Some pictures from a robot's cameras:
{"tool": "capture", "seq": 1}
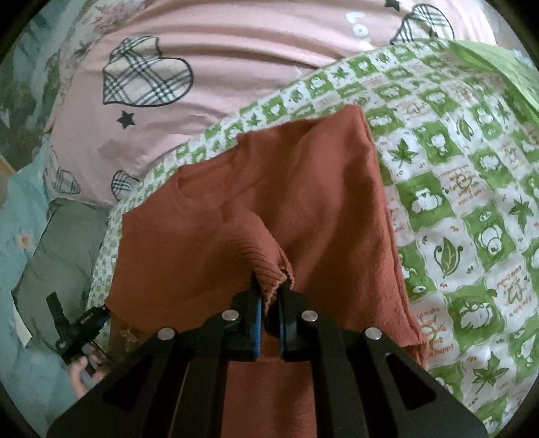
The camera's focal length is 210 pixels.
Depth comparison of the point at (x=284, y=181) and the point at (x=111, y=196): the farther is the point at (x=111, y=196).
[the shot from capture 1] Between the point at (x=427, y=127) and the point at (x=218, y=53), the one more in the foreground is the point at (x=427, y=127).
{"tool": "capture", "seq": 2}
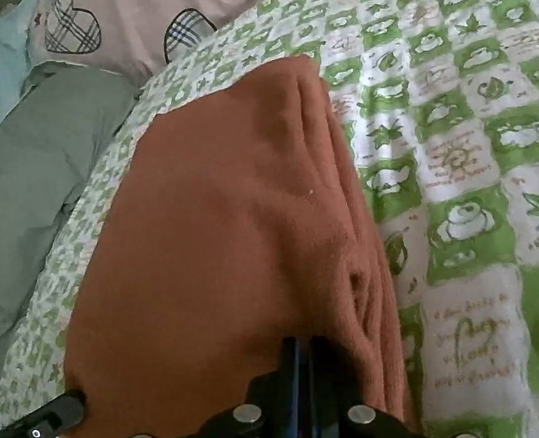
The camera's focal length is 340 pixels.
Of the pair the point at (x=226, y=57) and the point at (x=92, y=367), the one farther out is the point at (x=226, y=57).
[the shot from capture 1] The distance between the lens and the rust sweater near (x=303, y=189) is 17.5 cm.
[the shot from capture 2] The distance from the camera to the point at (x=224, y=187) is 18.3 cm.
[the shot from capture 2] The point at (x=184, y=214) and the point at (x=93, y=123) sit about 51.0 cm from each other.
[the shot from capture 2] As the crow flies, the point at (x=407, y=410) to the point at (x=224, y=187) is 13.8 cm.
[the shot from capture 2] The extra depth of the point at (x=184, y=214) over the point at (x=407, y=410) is 9.6 cm.
